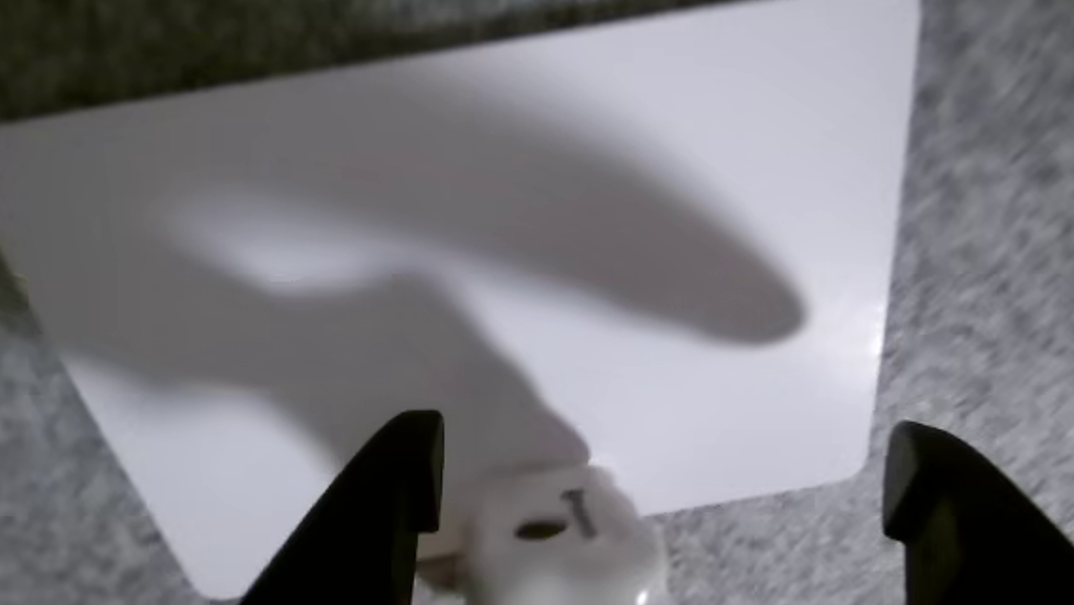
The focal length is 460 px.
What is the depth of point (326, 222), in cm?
9.4
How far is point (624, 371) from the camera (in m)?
0.111
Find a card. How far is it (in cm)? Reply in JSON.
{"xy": [477, 225], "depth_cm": 9.6}
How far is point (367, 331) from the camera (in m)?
0.104
